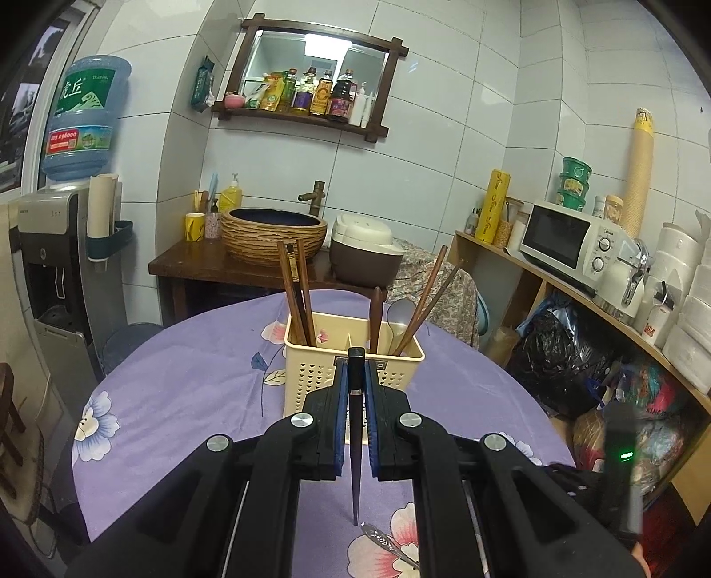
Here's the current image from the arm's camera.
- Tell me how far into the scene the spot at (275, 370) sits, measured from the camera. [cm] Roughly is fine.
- About 42 centimetres.
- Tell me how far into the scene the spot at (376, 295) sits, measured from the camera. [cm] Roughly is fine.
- About 31 centimetres.
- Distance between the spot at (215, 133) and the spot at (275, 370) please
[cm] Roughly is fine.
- About 109 centimetres.
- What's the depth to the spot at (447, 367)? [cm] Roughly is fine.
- About 53 centimetres.
